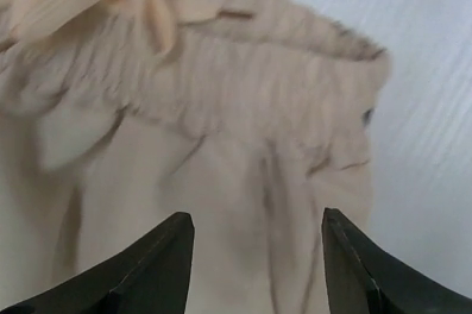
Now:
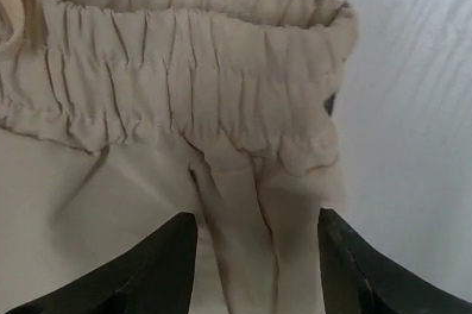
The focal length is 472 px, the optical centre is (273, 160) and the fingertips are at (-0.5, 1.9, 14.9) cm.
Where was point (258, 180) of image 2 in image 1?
[310, 171]
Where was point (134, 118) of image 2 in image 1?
[229, 116]
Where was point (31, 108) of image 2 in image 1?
[158, 103]
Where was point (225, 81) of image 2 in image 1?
[296, 94]
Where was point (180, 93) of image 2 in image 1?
[263, 100]
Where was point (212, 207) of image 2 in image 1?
[271, 190]
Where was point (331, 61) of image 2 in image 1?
[370, 85]
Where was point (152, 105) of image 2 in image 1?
[243, 107]
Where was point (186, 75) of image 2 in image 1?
[269, 88]
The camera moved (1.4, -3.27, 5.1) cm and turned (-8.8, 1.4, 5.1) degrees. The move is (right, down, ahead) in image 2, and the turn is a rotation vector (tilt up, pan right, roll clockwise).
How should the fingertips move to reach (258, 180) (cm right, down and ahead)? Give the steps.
In image 1: (310, 171)
Lens distortion: small
Without the rotation = (310, 171) rotated by (8.8, -1.4, -5.1) degrees = (296, 95)
Parallax in y = 95 - 180 = -85 px
Pixels from centre = 95 - 160 = -65 px
Depth = (focal length · move down - pixels from centre · move ahead) / parallax = (472 · (-3.27) - (-65) · 5.1) / (-85) = (-1543.44 - (-331.5)) / (-85) = -1211.94 / (-85) = 14.3 cm
Right of the camera = (x - centre x) · depth / focal length = (258 - 273) · 14.3 / 472 = -0.5 cm
Down from the camera = (y - centre y) · depth / focal length = (180 - 160) · 14.3 / 472 = 0.6 cm
Offset = (right, down, depth) - fingertips = (-0.5, 0.6, 14.3) - (-0.5, 1.9, 14.9) = (0.0, -1.3, -0.6) cm
Between the fingers? maybe
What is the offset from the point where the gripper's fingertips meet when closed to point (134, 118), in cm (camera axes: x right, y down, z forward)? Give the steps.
In image 1: (229, 116)
Lens distortion: small
Without the rotation = (229, 116) rotated by (8.8, -1.4, -5.1) degrees = (209, 46)
Parallax in x = 209 - 134 = 75 px
Pixels from centre = 209 - 273 = -64 px
Depth = (focal length · move right - pixels from centre · move ahead) / parallax = (472 · 1.4 - (-64) · 5.1) / 75 = (660.8 - (-326.4)) / 75 = 987.2 / 75 = 13.2 cm
Right of the camera = (x - centre x) · depth / focal length = (134 - 273) · 13.2 / 472 = -3.9 cm
Down from the camera = (y - centre y) · depth / focal length = (118 - 160) · 13.2 / 472 = -1.2 cm
Offset = (right, down, depth) - fingertips = (-3.9, -1.2, 13.2) - (-0.5, 1.9, 14.9) = (-3.4, -3.1, -1.7) cm
Between the fingers? no
